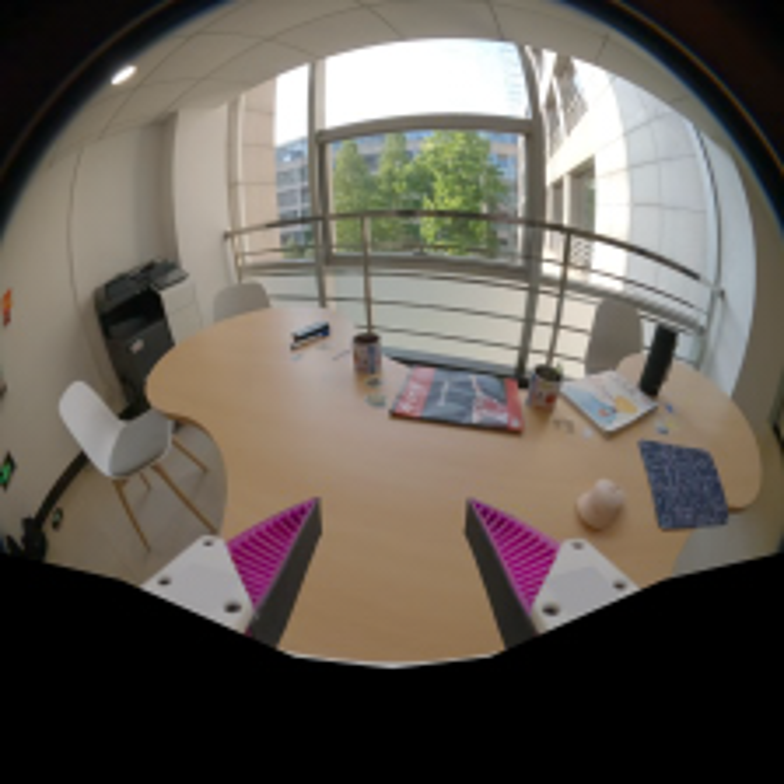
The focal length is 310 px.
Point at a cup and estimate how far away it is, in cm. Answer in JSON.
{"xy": [365, 355], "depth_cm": 76.6}
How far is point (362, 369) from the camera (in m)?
0.791
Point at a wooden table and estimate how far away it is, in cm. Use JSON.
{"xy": [386, 474], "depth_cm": 51.3}
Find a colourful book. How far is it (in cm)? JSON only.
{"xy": [456, 397], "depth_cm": 68.9}
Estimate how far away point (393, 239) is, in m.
1.895
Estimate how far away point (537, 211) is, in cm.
145.0
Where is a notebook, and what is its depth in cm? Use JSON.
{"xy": [610, 400], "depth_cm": 63.6}
